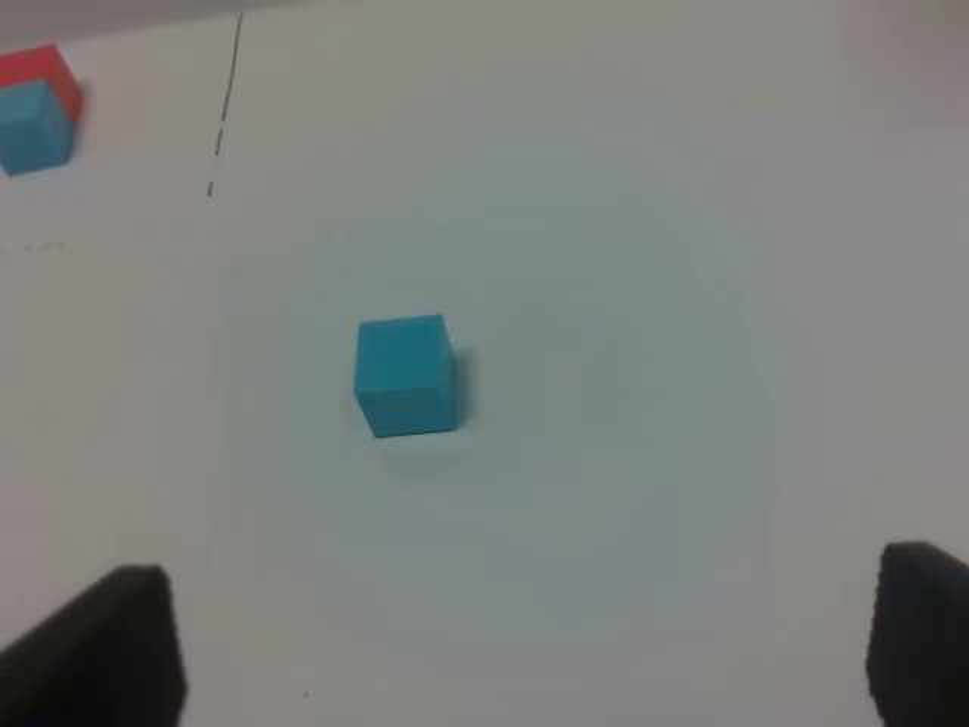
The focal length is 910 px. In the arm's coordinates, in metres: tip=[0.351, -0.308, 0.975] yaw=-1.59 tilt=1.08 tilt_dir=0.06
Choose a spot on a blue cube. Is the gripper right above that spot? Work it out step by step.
Blue cube: pixel (406, 374)
Where the gripper would land: below the image
Error right in the image ≈ -0.065 m
Error up in the image ≈ 0.202 m
Image right, in the arm's axes = (cos(yaw), sin(yaw)) = (cos(-1.59), sin(-1.59)) = (-0.019, -1.000)
Image up, in the arm's axes = (-sin(yaw), cos(yaw)) = (1.000, -0.019)
Move = error right · image right + error up · image up = -0.065 · (-0.019, -1.000) + 0.202 · (1.000, -0.019) = (0.203, 0.061) m
Goal = tip + move = (0.351, -0.308) + (0.203, 0.061) = (0.554, -0.247) m
Distance to move = √(0.203² + 0.061²) = 0.212 m
Lined up (within 0.02 m)? 0.212 ≥ 0.02, so no
